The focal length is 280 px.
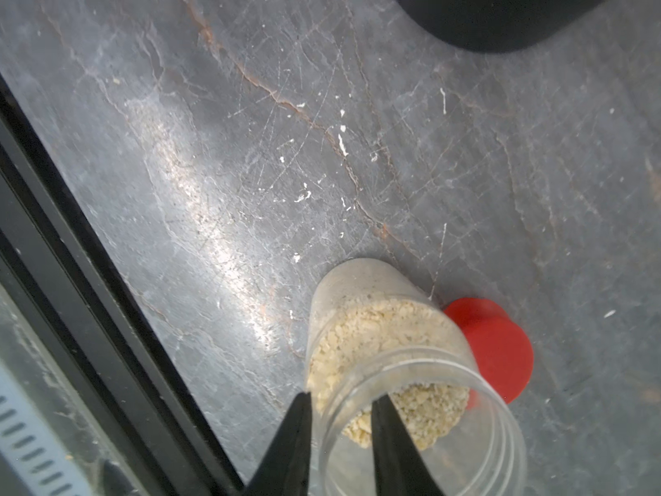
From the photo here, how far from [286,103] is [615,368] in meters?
0.324

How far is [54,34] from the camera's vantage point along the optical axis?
172 mm

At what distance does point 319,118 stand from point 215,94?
67mm

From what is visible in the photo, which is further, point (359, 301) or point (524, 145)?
point (524, 145)

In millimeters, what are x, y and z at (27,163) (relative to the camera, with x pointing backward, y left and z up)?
(-183, 192, 50)

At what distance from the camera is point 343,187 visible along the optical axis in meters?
0.191

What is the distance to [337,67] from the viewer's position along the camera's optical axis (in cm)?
17.9

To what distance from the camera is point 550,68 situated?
0.182 meters

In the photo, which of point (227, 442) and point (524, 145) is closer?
point (524, 145)

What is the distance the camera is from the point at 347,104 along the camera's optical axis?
18.3 centimetres

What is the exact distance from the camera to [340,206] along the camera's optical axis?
19.3 cm

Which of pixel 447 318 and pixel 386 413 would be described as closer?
pixel 386 413

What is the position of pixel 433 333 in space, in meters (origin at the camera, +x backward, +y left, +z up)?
(-0.103, -0.039, -0.030)

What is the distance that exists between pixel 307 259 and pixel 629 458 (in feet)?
1.081

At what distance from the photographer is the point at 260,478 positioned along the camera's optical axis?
60mm

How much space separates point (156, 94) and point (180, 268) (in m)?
0.105

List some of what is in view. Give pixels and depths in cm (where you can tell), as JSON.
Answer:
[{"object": "bench", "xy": [381, 129], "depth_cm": 18.6}, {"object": "open jar", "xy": [498, 432]}]

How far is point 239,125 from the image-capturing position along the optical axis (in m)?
0.183
